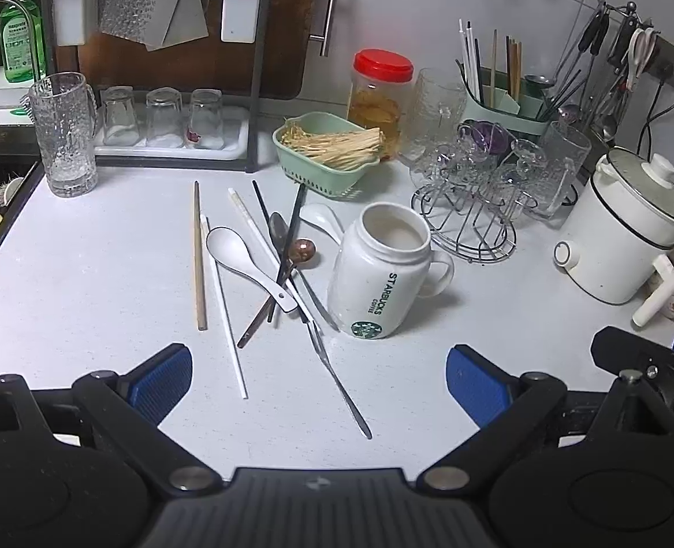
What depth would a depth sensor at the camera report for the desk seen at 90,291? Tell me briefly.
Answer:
Somewhere near 442 mm.
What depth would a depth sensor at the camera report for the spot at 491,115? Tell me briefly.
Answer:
Somewhere near 654 mm.
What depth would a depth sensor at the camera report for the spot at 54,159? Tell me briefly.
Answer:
Somewhere near 492 mm.
